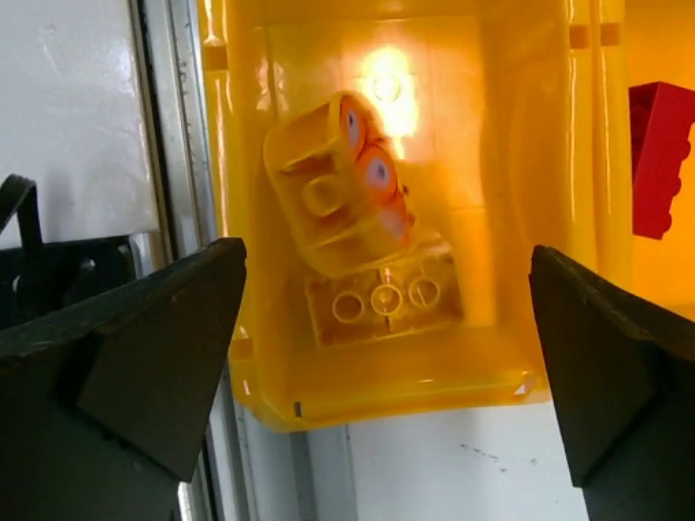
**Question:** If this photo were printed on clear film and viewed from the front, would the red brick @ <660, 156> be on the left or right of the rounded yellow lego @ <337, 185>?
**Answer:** right

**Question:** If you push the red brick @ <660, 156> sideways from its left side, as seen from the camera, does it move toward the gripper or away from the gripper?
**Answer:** away from the gripper

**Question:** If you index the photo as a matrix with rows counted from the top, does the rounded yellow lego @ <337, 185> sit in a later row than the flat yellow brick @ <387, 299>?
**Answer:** no

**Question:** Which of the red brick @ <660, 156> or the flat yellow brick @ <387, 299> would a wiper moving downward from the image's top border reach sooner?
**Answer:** the red brick

